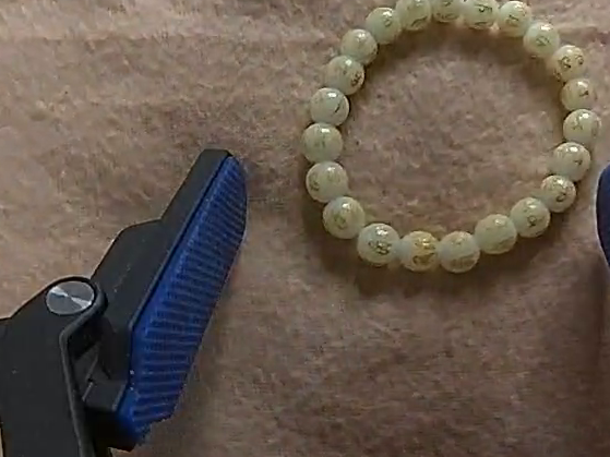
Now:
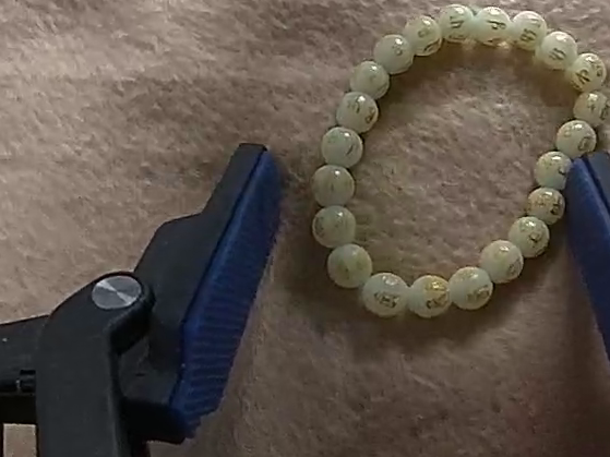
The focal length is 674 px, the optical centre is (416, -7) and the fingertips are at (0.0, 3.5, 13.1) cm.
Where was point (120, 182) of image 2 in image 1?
[88, 134]
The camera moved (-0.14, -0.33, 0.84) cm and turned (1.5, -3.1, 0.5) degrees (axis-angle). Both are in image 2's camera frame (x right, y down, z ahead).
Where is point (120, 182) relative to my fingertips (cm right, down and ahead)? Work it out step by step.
Match in image 1: (88, 134)
Lens distortion: too large to triangulate
Depth ≈ 11.2 cm
Right of the camera ≈ -5.4 cm
Down from the camera ≈ 3.5 cm
Offset = (right, down, depth) - fingertips = (-5.4, 3.5, 11.2) - (0.0, 3.5, 13.1) = (-5.4, 0.0, -1.9) cm
Would the fingertips close on that exact spot? no
